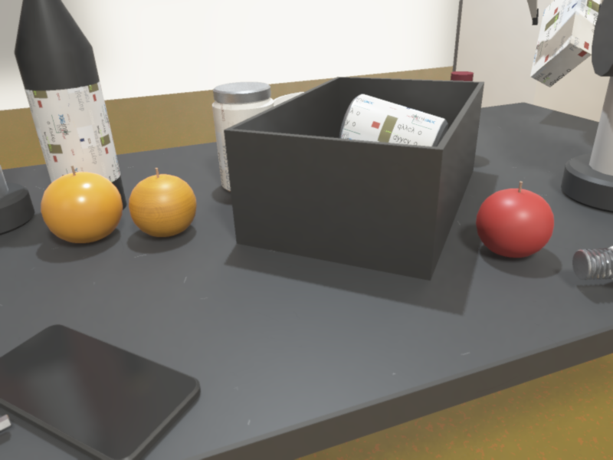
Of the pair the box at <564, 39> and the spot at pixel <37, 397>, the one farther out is the box at <564, 39>.
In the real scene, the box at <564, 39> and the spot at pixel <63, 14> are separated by 0.728 m, point to point.
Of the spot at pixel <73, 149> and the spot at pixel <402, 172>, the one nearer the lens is the spot at pixel <402, 172>.
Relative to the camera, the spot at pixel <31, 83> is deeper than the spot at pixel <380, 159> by 0.097 m.
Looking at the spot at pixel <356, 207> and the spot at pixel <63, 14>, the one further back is the spot at pixel <63, 14>.
